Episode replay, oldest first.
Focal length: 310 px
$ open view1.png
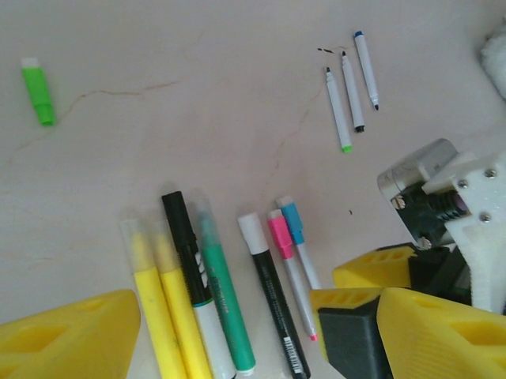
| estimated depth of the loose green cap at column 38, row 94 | 7.7 inches |
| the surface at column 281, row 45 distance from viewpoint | 11.7 inches |
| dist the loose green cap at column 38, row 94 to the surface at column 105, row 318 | 7.1 inches |
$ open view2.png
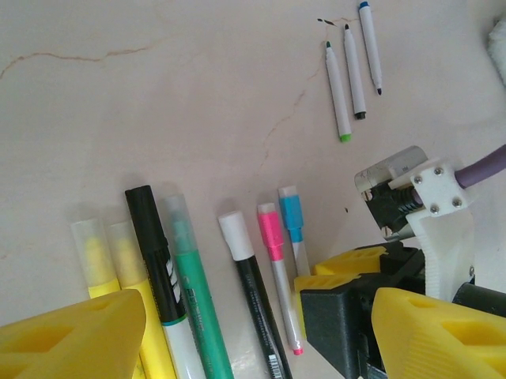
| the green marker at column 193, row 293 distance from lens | 7.4 inches |
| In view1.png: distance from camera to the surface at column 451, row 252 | 6.7 inches |
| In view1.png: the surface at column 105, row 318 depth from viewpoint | 2.9 inches |
